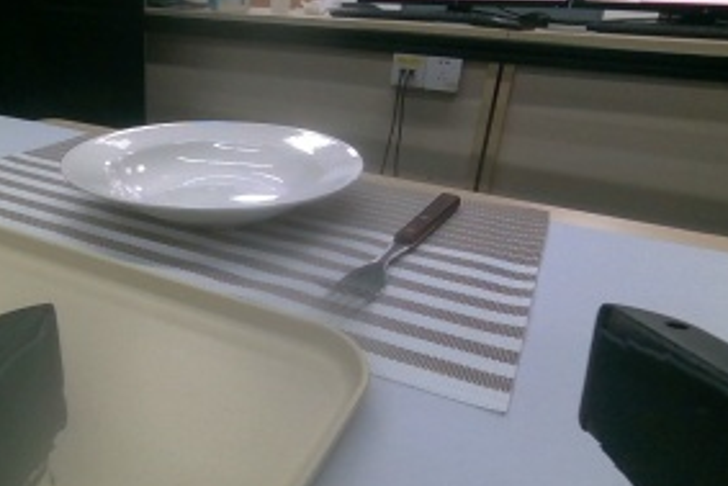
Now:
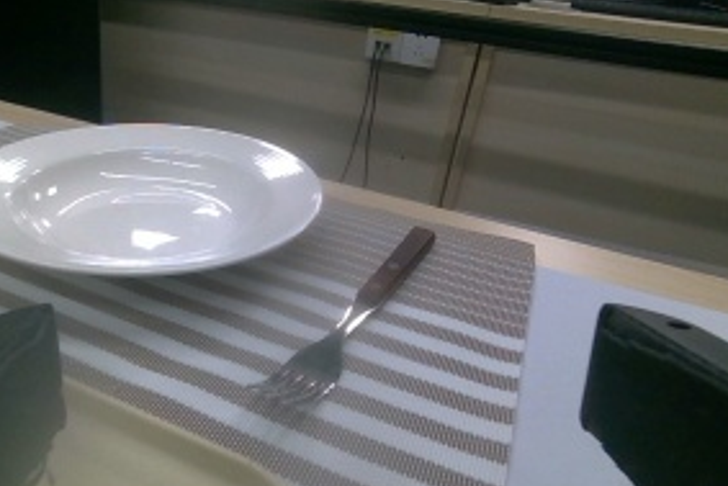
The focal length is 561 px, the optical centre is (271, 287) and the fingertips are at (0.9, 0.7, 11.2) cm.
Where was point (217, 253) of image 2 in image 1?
[280, 201]
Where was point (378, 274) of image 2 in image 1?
[412, 222]
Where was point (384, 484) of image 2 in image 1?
[424, 349]
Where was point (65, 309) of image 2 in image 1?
[155, 249]
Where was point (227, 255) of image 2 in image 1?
[286, 202]
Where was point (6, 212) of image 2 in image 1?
[106, 178]
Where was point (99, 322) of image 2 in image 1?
[184, 256]
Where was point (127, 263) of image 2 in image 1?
[207, 207]
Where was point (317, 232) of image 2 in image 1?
[358, 201]
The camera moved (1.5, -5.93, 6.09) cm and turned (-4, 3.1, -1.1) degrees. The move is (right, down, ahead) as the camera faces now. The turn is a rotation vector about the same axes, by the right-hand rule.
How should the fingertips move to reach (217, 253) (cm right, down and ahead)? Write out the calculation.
Same point in image 1: (280, 201)
Lens distortion: small
With the camera's turn undone = (280, 201) rotated by (4, -3.1, 1.1) degrees = (252, 160)
Shift in y = 160 - 253 = -93 px
Pixels from centre = 160 - 287 = -127 px
Depth = (focal length × move down - pixels from centre × move ahead) / shift = (561 × (-5.93) - (-127) × 6.09) / (-93) = (-3326.73 - (-773.43)) / (-93) = -2553.3 / (-93) = 27.5 cm
Right of the camera = (x - centre x) × depth / focal length = (217 - 271) × 27.5 / 561 = -2.6 cm
Down from the camera = (y - centre y) × depth / focal length = (253 - 287) × 27.5 / 561 = -1.7 cm
From the fingertips = (right, down, depth) - fingertips = (-2.6, -1.7, 27.5) - (0.9, 0.7, 11.2) = (-3.5, -2.4, 16.3) cm
Between the fingers? no
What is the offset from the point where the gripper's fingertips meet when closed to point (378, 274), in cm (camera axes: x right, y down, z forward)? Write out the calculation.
Same point in image 1: (412, 222)
Lens distortion: small
With the camera's turn undone = (412, 222) rotated by (4, -3.1, 1.1) degrees = (383, 185)
Shift in y = 185 - 274 = -89 px
Pixels from centre = 185 - 287 = -102 px
Depth = (focal length × move down - pixels from centre × move ahead) / shift = (561 × (-5.93) - (-102) × 6.09) / (-89) = (-3326.73 - (-621.18)) / (-89) = -2705.55 / (-89) = 30.4 cm
Right of the camera = (x - centre x) × depth / focal length = (378 - 271) × 30.4 / 561 = 5.8 cm
Down from the camera = (y - centre y) × depth / focal length = (274 - 287) × 30.4 / 561 = -0.7 cm
From the fingertips = (right, down, depth) - fingertips = (5.8, -0.7, 30.4) - (0.9, 0.7, 11.2) = (4.9, -1.4, 19.2) cm
Between the fingers? no
